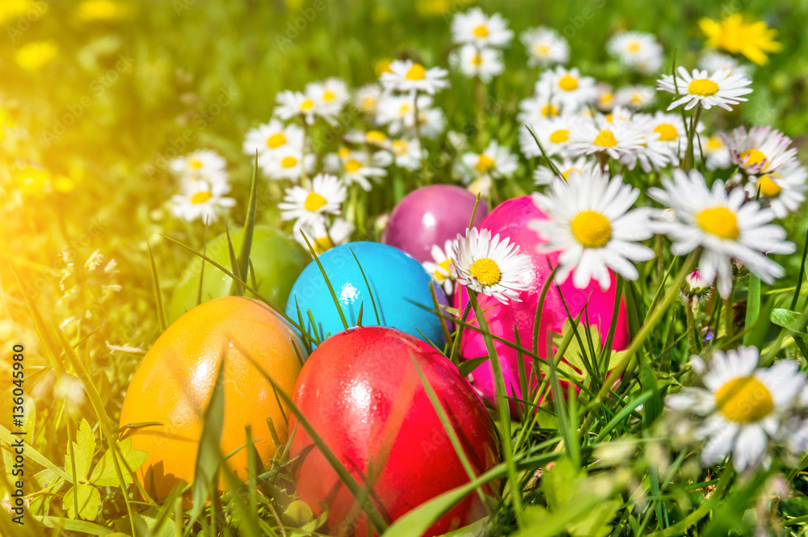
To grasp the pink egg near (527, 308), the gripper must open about 4.8cm.
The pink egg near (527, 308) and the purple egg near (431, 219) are 6.1cm apart.
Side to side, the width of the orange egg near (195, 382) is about 4.1cm.
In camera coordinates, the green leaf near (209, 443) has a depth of 14.1cm.
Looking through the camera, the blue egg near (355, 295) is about 20.7cm away.
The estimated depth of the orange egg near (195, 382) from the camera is 17.8cm.
